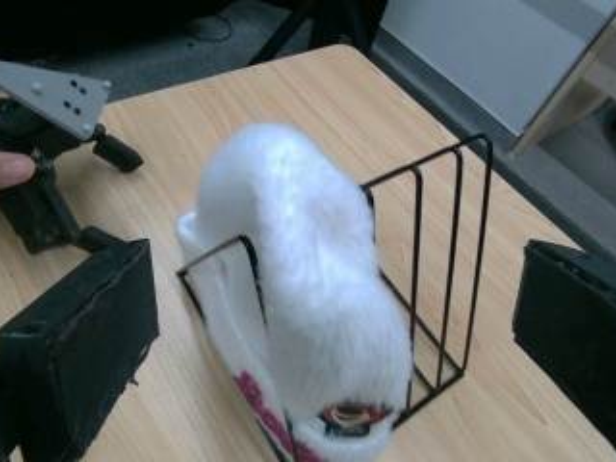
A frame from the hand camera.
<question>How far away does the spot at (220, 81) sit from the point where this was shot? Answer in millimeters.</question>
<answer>505 millimeters</answer>
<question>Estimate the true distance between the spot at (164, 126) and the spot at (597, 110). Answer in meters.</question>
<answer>1.89 meters</answer>
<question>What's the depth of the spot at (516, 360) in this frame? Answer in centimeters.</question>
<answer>36 centimeters</answer>
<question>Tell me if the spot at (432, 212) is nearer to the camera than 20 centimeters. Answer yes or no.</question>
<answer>no</answer>
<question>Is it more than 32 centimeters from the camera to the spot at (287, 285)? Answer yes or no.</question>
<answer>no</answer>
